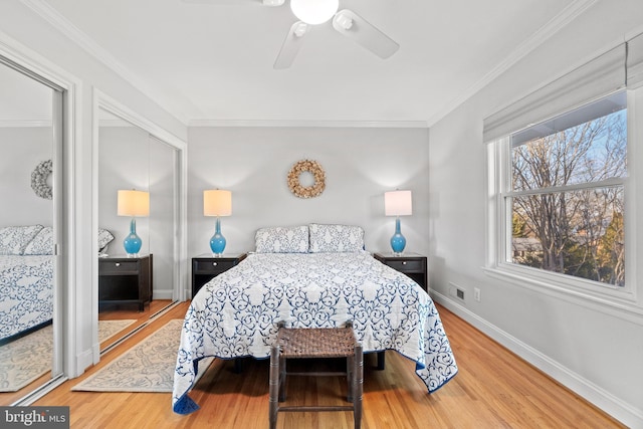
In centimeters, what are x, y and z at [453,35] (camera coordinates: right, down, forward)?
(96, -130, 220)

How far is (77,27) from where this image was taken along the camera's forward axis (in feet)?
6.88

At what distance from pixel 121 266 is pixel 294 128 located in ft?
8.55

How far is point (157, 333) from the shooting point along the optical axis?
291 centimetres

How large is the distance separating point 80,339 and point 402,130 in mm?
4068

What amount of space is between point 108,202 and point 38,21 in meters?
1.28

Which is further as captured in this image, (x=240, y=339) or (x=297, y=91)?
(x=297, y=91)

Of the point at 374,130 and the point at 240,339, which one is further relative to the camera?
the point at 374,130

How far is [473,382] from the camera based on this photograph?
205 centimetres

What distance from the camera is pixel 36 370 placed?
196cm

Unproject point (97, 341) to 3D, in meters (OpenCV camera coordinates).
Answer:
(-1.72, 0.97, 2.33)

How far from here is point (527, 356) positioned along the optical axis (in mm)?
2299

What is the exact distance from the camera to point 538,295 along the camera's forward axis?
2.22 metres

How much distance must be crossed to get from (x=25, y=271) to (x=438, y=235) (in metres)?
3.95

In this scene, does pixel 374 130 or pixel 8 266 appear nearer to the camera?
pixel 8 266

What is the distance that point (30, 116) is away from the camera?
188 centimetres

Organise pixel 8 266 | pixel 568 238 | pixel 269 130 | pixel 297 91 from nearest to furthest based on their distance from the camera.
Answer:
pixel 8 266 → pixel 568 238 → pixel 297 91 → pixel 269 130

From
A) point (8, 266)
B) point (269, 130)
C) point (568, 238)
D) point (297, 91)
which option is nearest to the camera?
point (8, 266)

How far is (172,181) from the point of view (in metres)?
3.86

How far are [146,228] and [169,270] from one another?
0.75 m

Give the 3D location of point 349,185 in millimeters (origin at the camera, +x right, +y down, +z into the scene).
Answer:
(380, -400, 4168)

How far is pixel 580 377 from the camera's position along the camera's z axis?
1.88m

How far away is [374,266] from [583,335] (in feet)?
4.61
